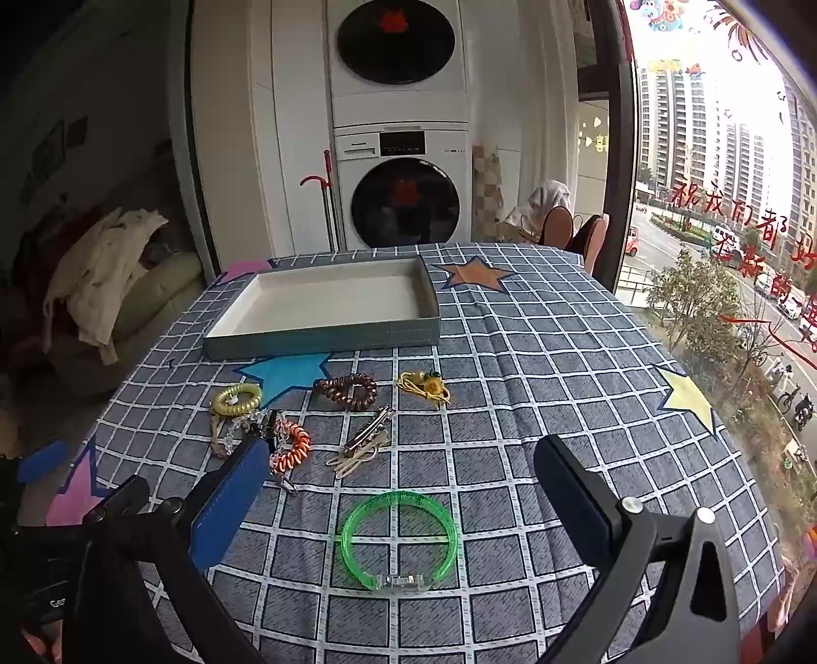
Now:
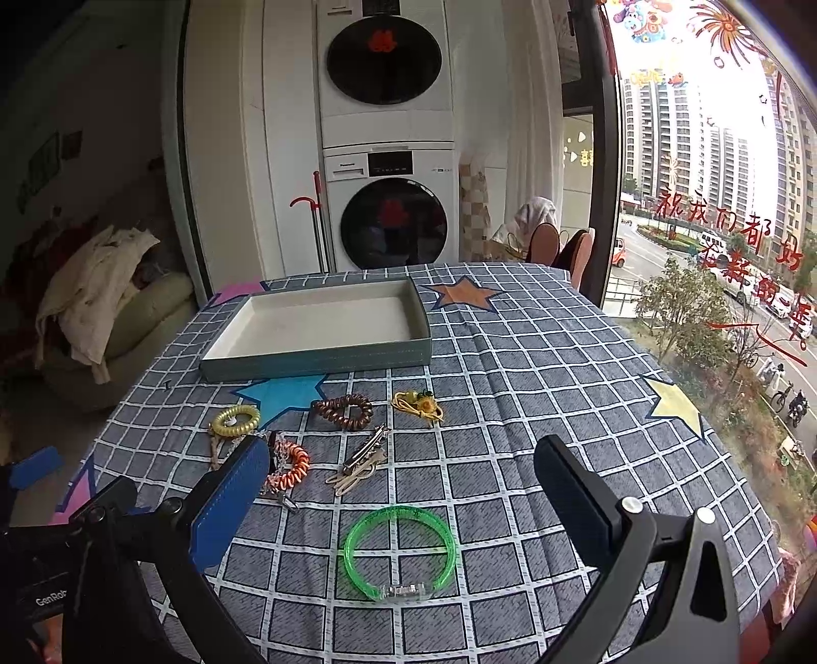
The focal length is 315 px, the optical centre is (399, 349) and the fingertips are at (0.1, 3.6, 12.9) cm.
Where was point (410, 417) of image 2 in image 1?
[416, 398]
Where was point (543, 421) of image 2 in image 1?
[553, 407]
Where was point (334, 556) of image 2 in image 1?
[332, 542]
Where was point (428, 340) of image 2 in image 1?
[437, 320]
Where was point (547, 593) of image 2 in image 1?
[550, 589]
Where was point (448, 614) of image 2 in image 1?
[446, 607]
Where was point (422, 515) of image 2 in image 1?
[424, 502]
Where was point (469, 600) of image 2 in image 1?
[469, 593]
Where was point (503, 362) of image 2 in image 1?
[514, 345]
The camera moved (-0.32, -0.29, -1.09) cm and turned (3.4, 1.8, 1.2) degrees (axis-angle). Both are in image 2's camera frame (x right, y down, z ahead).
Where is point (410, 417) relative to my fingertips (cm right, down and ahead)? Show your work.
Match in image 1: (416, 398)
Lens distortion: small
Corrected for the turn = (416, 398) rotated by (-3.4, -1.8, -1.2) degrees = (407, 417)
Parallax in x = 407 − 410 = -3 px, too small to triangulate
Estimated depth ≈ 30.2 cm
Right of the camera = (x − centre x) × depth / focal length = (410 − 399) × 30.2 / 315 = 1.1 cm
Down from the camera = (y − centre y) × depth / focal length = (417 − 349) × 30.2 / 315 = 6.5 cm
From the fingertips = (right, down, depth) − fingertips = (1.1, 6.5, 30.2) − (0.1, 3.6, 12.9) = (1.0, 2.9, 17.3) cm
Between the fingers? no
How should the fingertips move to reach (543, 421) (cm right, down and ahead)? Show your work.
Match in image 1: (553, 407)
Lens distortion: too large to triangulate
Estimated depth ≈ 28.0 cm
Right of the camera ≈ 14.1 cm
Down from the camera ≈ 7.1 cm
From the fingertips = (right, down, depth) − fingertips = (14.1, 7.1, 28.0) − (0.1, 3.6, 12.9) = (14.0, 3.5, 15.1) cm
Between the fingers? no
